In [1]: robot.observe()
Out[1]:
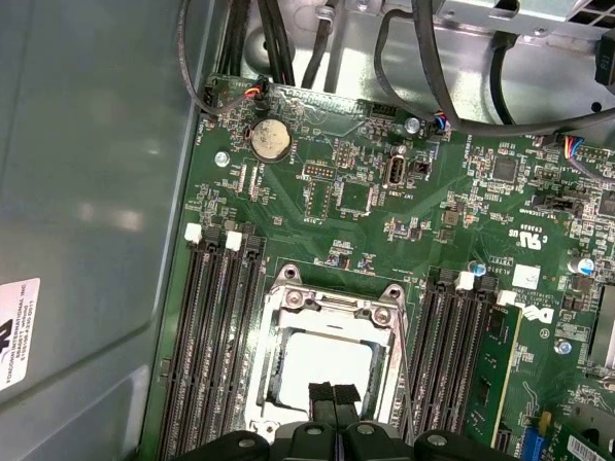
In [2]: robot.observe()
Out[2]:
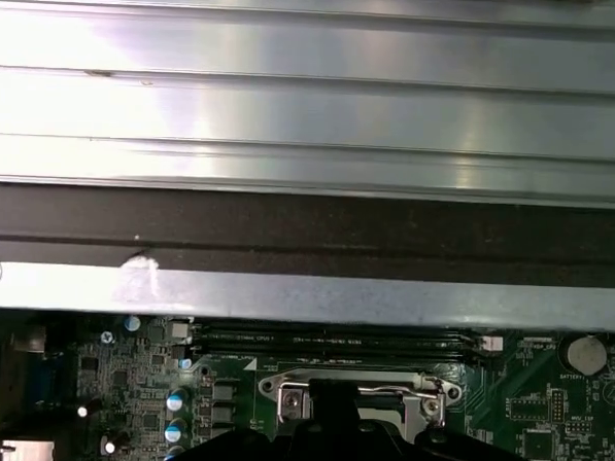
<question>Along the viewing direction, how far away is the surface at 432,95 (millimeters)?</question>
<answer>240 millimeters</answer>
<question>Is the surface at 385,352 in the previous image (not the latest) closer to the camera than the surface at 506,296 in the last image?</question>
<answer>no</answer>
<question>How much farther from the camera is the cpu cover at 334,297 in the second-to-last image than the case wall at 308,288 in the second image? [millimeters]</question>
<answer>149 millimeters</answer>
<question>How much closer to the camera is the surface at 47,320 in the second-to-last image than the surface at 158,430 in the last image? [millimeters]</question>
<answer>78 millimeters</answer>
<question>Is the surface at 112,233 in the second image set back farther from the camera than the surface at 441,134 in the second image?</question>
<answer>no</answer>
